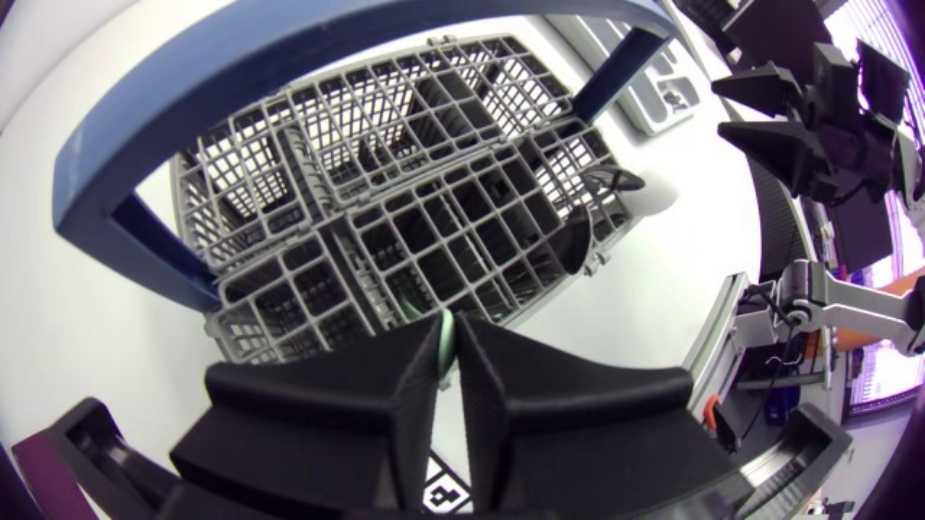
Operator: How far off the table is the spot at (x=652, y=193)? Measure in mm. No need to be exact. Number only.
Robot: 142
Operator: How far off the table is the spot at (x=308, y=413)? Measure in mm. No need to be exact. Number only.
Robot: 199
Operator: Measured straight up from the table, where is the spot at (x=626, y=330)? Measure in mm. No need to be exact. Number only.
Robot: 0
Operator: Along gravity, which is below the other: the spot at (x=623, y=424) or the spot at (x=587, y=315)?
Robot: spot at (x=587, y=315)
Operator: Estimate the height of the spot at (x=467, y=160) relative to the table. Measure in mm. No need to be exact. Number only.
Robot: 118
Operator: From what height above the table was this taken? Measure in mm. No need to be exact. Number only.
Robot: 243
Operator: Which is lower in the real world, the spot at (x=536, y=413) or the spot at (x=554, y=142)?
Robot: spot at (x=554, y=142)
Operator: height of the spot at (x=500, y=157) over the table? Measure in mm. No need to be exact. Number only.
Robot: 115
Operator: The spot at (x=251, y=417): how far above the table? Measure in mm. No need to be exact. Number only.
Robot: 194
